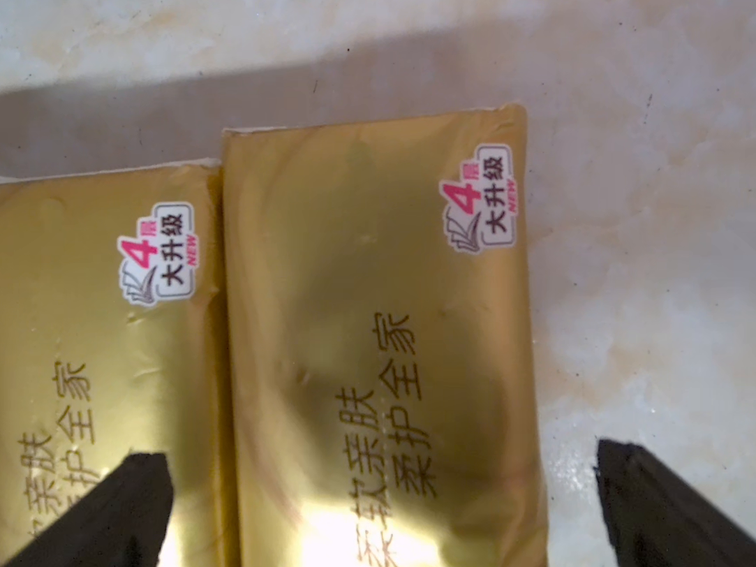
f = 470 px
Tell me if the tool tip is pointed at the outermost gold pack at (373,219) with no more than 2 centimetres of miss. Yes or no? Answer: No.
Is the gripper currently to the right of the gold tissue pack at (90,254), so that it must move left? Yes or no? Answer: Yes.
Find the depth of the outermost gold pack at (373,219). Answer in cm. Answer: 12.0 centimetres.
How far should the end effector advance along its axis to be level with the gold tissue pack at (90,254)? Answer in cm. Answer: 4.8 centimetres.
